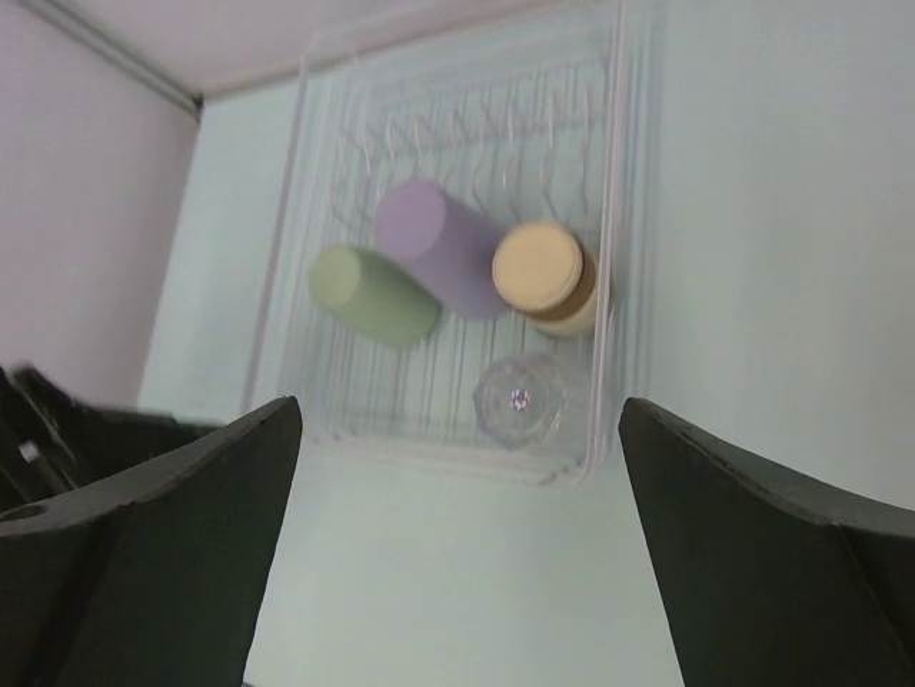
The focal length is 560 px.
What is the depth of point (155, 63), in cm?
78.8
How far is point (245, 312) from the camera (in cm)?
67.2
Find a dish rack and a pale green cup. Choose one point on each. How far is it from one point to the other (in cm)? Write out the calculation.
Dish rack: pixel (503, 113), depth ≈ 55.8 cm
Pale green cup: pixel (358, 285), depth ≈ 42.8 cm
Difference across the image ≈ 22.2 cm
Depth difference = 55.8 - 42.8 = 13.0 cm
Distance = √(difference across the image² + depth difference²) = √(22.2² + 13.0²) = 25.7 cm
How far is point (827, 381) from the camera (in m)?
0.382
